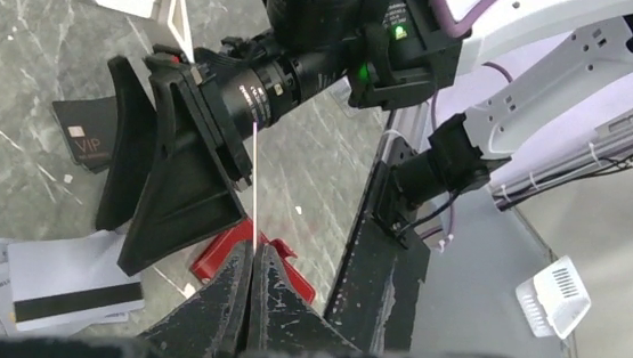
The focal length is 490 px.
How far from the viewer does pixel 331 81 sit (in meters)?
0.349

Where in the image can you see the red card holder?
(284, 265)

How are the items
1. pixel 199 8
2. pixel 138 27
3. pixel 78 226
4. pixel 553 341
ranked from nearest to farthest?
pixel 78 226 → pixel 138 27 → pixel 199 8 → pixel 553 341

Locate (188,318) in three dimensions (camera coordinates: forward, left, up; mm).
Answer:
(86, 23, -25)

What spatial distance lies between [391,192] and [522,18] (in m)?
0.347

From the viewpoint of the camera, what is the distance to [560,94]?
503 millimetres

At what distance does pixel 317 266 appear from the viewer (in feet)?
1.670

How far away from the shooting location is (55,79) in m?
0.376

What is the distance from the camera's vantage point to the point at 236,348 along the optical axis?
0.076 m

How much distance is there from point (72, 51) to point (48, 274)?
0.643ft

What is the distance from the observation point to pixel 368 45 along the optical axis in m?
0.326

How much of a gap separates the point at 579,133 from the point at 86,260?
0.864 meters

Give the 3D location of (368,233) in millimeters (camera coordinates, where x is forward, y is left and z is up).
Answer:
(601, -62, -66)

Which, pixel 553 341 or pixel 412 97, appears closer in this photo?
pixel 412 97

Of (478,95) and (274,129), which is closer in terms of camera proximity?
(274,129)

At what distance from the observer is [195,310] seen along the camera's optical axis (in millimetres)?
90

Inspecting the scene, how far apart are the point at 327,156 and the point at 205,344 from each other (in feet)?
1.788

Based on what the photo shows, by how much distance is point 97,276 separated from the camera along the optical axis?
0.329m
